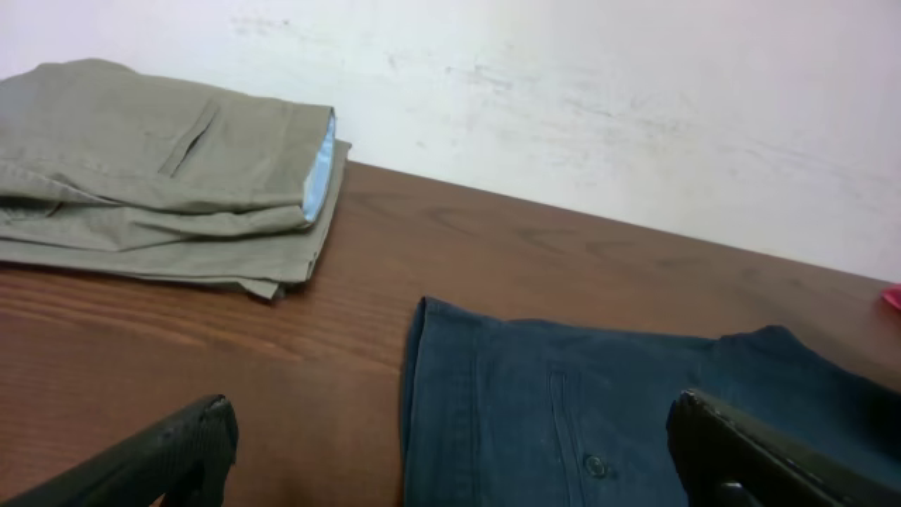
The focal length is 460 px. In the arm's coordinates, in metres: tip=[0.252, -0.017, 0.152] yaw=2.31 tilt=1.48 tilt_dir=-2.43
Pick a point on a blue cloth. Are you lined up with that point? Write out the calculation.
Blue cloth: at (537, 395)
Where the gripper would land if it went straight down: below the image
Offset right in the image ≈ 0.110 m
Offset up in the image ≈ 0.166 m
Image right, in the arm's axes = (cos(yaw), sin(yaw)) = (cos(2.31), sin(2.31)) = (-0.674, 0.739)
Image up, in the arm's axes = (-sin(yaw), cos(yaw)) = (-0.739, -0.674)
Move = offset right × image right + offset up × image up = 0.110 × (-0.674, 0.739) + 0.166 × (-0.739, -0.674) = (-0.197, -0.031) m
New position = tip + move = (0.252, -0.017) + (-0.197, -0.031) = (0.055, -0.048) m
Length of the move = √((-0.197)² + (-0.031)²) = 0.199 m
Lined up (within 0.02 m)? 0.199 ≥ 0.02, so no
